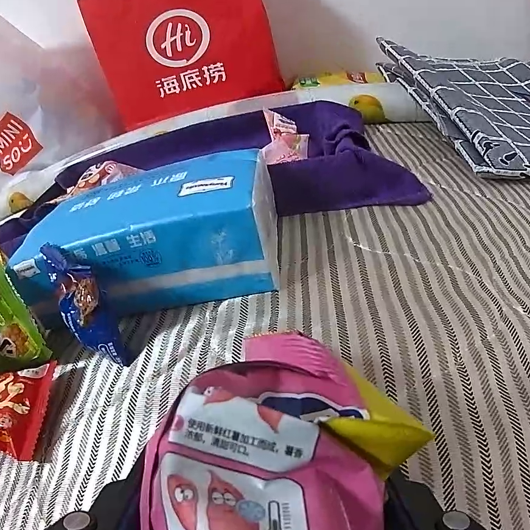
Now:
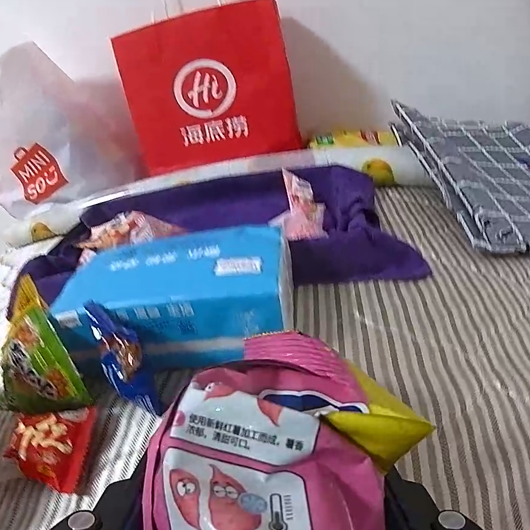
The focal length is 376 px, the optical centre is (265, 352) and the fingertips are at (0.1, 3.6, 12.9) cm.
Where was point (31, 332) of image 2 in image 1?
out of view
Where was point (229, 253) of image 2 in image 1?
[197, 176]
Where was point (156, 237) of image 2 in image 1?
[125, 179]
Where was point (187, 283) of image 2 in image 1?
[150, 210]
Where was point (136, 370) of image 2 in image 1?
[94, 310]
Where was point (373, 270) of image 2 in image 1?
[365, 194]
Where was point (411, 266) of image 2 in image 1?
[408, 190]
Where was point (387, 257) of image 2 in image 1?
[380, 180]
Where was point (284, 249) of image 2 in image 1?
[261, 169]
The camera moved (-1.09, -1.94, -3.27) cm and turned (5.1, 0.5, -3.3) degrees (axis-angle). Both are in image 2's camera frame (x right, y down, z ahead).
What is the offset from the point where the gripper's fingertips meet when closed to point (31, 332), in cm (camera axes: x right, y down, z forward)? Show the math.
Match in image 1: out of view, so can't triangulate
Depth by eye ≈ 20.4 cm
Right of the camera ≈ -14.8 cm
Down from the camera ≈ -1.3 cm
From the fingertips = (right, down, depth) − fingertips = (-14.8, -1.3, 20.4) − (0.1, 3.6, 12.9) = (-14.9, -4.9, 7.5) cm
Would the fingertips close on that exact spot? no
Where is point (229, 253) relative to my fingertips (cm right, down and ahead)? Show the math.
Match in image 1: (197, 176)
Lens distortion: too large to triangulate
Depth by eye ≈ 22.1 cm
Right of the camera ≈ -2.2 cm
Down from the camera ≈ -6.0 cm
From the fingertips = (right, down, depth) − fingertips = (-2.2, -6.0, 22.1) − (0.1, 3.6, 12.9) = (-2.3, -9.6, 9.2) cm
Would the fingertips close on that exact spot? no
